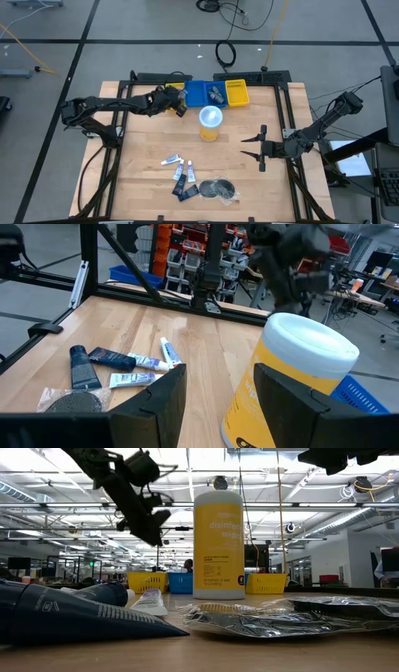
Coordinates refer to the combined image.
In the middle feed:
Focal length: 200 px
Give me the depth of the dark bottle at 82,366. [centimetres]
The dark bottle at 82,366 sits about 36.7 cm away.
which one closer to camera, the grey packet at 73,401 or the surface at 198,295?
The grey packet at 73,401, I think.
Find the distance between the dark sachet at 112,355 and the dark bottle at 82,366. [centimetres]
approx 5.9 cm
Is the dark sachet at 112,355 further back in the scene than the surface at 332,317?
No.
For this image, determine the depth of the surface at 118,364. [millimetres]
It's about 400 mm away.
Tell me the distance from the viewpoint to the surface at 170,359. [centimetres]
The camera is 45.5 cm from the surface at 170,359.
